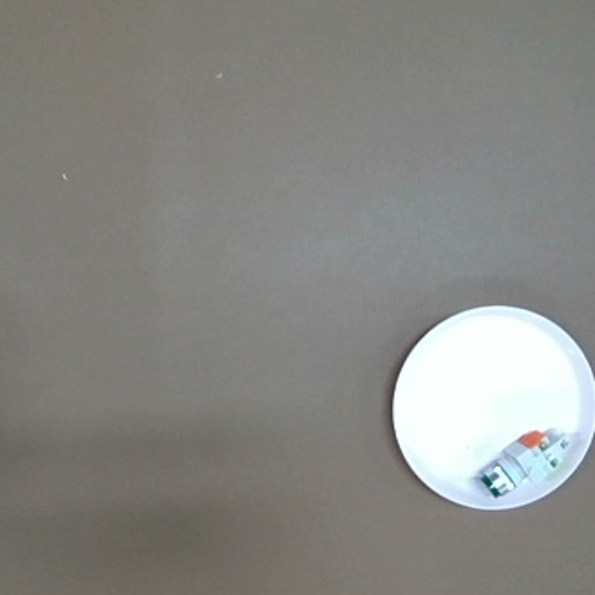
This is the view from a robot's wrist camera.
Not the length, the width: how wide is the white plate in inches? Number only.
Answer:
7.3
